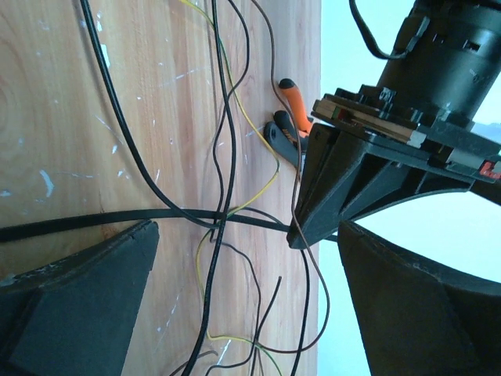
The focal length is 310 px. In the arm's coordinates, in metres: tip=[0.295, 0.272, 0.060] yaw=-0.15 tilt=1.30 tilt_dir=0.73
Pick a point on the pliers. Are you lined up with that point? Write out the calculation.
Pliers: at (280, 136)
Going straight down, the gripper lands at: (166, 221)
Error right in the image ~ 0.181 m
Error up in the image ~ 0.069 m
Image right, in the arm's axes = (cos(yaw), sin(yaw)) = (cos(-0.15), sin(-0.15)) = (0.989, -0.149)
Image up, in the arm's axes = (-sin(yaw), cos(yaw)) = (0.149, 0.989)
Move = error right * image right + error up * image up = 0.181 * (0.989, -0.149) + 0.069 * (0.149, 0.989) = (0.189, 0.041) m
Target = tip + move = (0.295, 0.272) + (0.189, 0.041) = (0.484, 0.313) m
Distance to move = sqrt(0.189**2 + 0.041**2) = 0.193 m
Lined up (within 0.02 m)? 0.193 >= 0.02, so no
